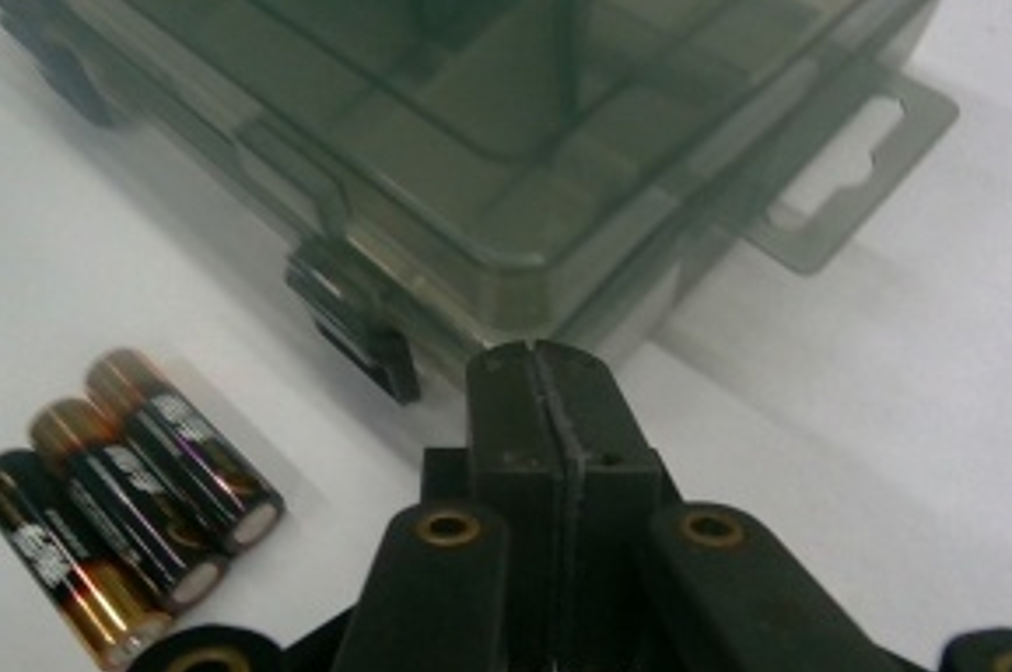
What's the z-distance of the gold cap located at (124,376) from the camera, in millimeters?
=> Its depth is about 153 millimeters.
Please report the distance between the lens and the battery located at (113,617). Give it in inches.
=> It's 5.2 inches away.
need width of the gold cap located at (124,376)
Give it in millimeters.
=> Roughly 13 millimeters.
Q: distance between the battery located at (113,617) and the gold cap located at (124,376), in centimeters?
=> It comes to 4.7 centimeters.
